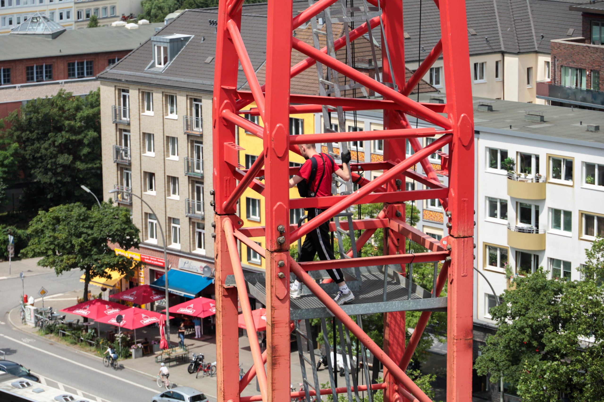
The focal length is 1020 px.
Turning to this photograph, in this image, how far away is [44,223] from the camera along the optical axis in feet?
240

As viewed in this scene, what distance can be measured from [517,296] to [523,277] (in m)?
2.77

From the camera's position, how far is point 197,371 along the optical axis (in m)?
64.3

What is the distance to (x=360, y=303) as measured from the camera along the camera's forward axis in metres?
15.6

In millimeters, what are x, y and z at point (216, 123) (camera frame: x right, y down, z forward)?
(-1436, -1309, 17281)

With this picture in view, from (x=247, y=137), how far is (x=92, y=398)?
68.2 ft

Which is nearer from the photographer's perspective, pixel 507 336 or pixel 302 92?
pixel 507 336

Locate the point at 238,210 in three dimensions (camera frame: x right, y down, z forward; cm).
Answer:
(-446, 69, 7238)

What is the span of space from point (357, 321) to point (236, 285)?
248cm

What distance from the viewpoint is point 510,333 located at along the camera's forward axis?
1864 inches

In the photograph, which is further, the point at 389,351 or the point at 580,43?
the point at 580,43

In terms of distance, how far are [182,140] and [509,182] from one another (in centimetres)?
2694

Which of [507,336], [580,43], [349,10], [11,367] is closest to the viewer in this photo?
[349,10]

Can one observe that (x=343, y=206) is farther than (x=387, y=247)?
No

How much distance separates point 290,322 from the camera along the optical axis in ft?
48.1

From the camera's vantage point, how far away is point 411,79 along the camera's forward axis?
1828cm

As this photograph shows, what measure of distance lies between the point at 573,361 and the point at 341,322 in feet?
100

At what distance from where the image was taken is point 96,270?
7188cm

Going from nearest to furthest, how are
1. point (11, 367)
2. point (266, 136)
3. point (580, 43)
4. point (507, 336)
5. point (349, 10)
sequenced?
point (266, 136) < point (349, 10) < point (507, 336) < point (11, 367) < point (580, 43)

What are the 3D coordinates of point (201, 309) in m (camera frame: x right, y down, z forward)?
(-6.75, 7.32, 68.94)

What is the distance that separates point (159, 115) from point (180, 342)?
18145 mm

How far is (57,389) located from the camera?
49406 mm

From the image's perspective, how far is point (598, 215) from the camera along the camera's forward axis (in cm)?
5638
